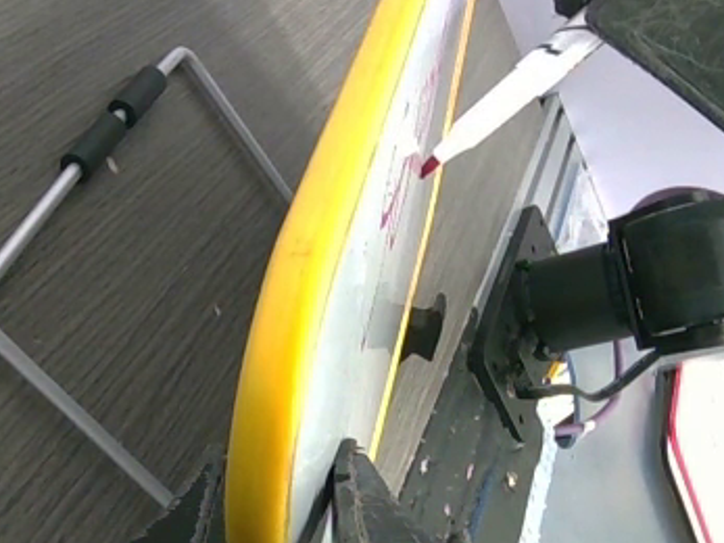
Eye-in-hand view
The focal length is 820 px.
Looking through the camera, the spot at x=101, y=308 is about 246 millimetres away.
In camera coordinates, the spot at x=535, y=209 has a depth of 612 millimetres.
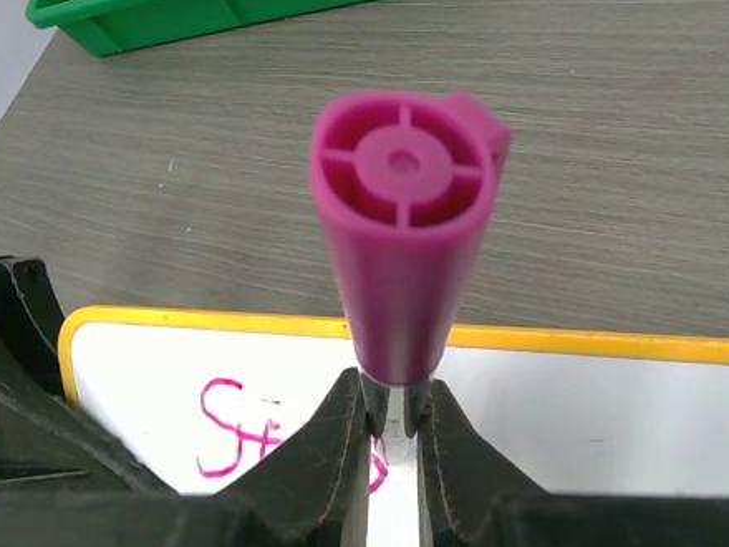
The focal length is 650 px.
Looking through the camera, the spot at x=637, y=82 is about 363 millimetres away.
In camera coordinates, the spot at x=260, y=257 has a depth of 421 millimetres.
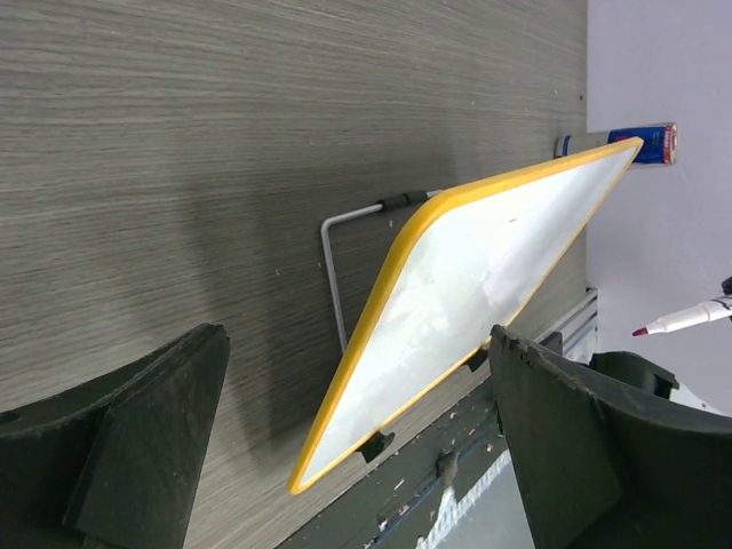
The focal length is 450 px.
Looking through the camera, the spot at x=649, y=422 is about 67 millimetres away.
In camera coordinates, the spot at x=520, y=328 has a depth of 561 millimetres.
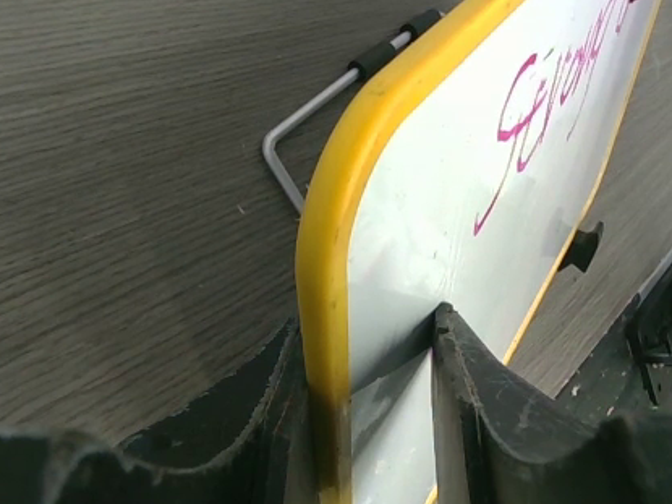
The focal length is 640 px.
Looking through the camera, the spot at x=371, y=305 is about 103 millimetres away.
In camera coordinates, the spot at x=653, y=234 has a depth of 514 millimetres.
